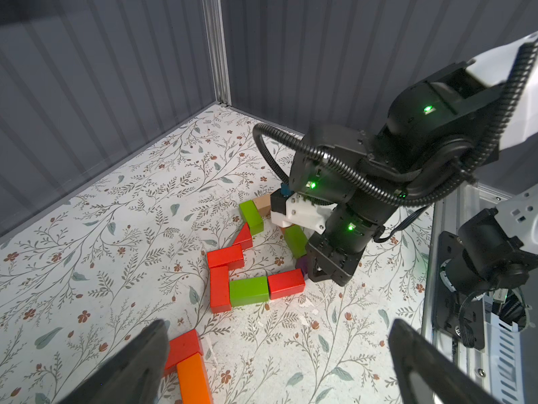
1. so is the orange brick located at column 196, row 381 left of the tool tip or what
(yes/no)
yes
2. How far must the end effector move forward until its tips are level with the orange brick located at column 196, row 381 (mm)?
93 mm along the approach axis.
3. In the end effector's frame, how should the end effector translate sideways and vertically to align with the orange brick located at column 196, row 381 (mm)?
You'd move 100 mm to the left and 223 mm down.
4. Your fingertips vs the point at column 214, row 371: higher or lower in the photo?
In the photo, the fingertips appear higher than the point at column 214, row 371.
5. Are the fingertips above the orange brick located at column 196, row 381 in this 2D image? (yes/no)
Yes.
